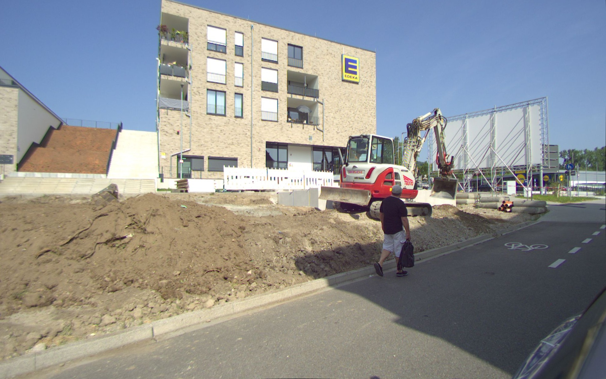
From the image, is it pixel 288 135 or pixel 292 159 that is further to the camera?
pixel 292 159

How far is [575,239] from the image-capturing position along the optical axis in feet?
29.9

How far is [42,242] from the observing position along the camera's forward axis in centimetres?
474

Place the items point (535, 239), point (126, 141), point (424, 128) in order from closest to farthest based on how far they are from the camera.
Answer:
point (535, 239) < point (424, 128) < point (126, 141)

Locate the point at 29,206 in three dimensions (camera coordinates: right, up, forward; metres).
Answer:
(-6.44, -0.47, 7.48)

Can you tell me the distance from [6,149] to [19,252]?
88.6 feet

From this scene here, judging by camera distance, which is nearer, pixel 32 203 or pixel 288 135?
pixel 32 203

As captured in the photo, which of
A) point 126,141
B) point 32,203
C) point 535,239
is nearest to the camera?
point 32,203

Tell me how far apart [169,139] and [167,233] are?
25854 millimetres

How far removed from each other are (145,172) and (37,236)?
25.3 m

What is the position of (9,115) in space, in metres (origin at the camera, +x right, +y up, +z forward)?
(-22.31, 5.21, 24.17)

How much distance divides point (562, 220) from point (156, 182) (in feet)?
83.3

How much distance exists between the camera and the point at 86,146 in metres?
31.6

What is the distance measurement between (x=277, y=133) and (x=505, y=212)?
22841 millimetres

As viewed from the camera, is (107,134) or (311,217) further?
(107,134)

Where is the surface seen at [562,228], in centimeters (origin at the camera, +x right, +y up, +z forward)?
(962, -149, 1145)

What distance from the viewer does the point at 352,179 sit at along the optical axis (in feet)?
31.8

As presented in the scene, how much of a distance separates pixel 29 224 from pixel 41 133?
3248 cm

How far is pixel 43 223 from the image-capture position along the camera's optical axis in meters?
5.11

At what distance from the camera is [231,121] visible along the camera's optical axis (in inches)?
1243

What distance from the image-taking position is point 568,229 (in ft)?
36.3

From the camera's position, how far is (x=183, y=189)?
11129 mm

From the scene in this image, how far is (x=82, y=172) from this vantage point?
2640 centimetres
